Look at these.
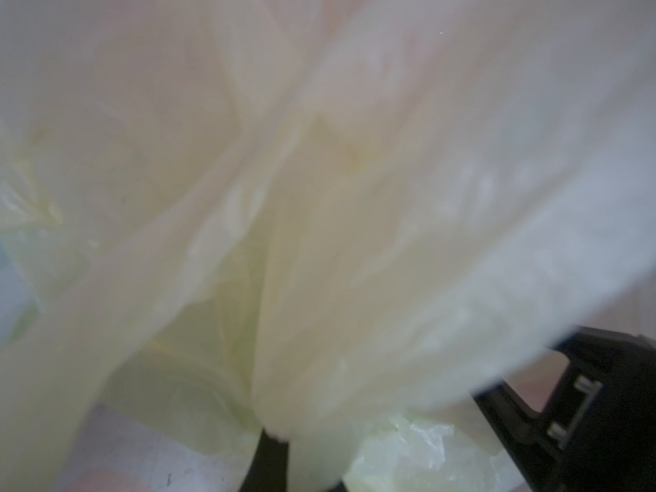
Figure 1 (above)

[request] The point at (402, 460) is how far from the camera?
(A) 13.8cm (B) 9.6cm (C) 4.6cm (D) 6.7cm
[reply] A
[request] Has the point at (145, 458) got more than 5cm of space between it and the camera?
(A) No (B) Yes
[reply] B
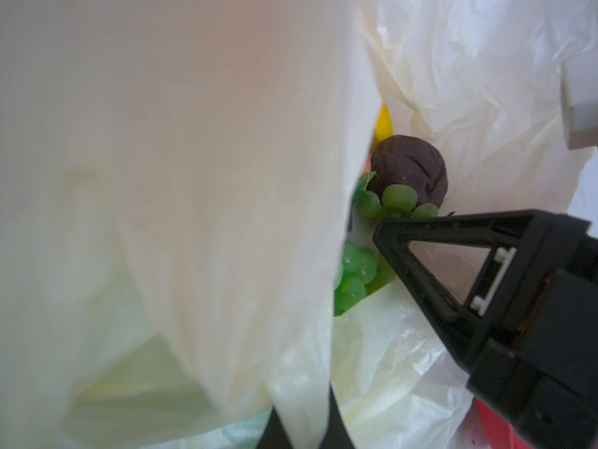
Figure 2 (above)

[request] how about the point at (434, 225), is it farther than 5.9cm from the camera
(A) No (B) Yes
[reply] B
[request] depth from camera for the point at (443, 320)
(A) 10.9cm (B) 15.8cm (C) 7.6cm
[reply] A
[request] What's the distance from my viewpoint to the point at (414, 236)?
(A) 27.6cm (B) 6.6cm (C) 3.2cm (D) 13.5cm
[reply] D
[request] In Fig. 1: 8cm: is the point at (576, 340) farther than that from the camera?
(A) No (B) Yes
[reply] B
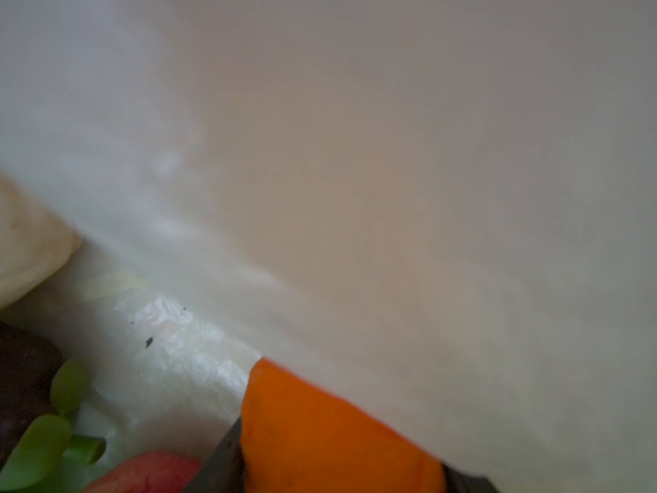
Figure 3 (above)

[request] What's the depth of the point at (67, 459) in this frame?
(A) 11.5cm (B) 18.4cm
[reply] A
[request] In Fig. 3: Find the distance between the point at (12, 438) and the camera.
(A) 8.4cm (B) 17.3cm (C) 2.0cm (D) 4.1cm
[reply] A
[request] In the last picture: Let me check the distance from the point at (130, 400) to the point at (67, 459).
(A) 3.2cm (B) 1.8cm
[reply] A
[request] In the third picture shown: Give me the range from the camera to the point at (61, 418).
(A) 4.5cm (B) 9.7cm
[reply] B
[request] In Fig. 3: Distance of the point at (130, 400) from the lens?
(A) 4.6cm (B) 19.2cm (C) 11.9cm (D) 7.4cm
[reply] C
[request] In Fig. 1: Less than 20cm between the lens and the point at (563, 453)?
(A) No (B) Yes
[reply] B
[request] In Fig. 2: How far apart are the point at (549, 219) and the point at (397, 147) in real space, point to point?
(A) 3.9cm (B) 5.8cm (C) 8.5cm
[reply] C
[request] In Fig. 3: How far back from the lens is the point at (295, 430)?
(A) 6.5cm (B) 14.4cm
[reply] A
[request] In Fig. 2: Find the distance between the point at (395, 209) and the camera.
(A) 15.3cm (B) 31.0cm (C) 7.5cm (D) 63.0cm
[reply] A
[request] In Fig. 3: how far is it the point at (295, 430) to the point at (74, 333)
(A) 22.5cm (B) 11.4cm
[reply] B
